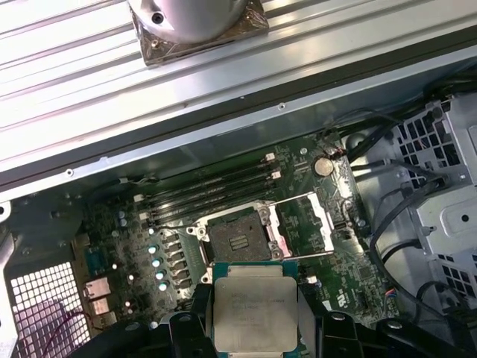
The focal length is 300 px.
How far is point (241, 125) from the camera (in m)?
0.183
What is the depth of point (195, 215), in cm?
32.6
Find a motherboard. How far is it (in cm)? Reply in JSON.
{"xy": [282, 201], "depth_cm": 32.5}
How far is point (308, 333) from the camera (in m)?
0.126
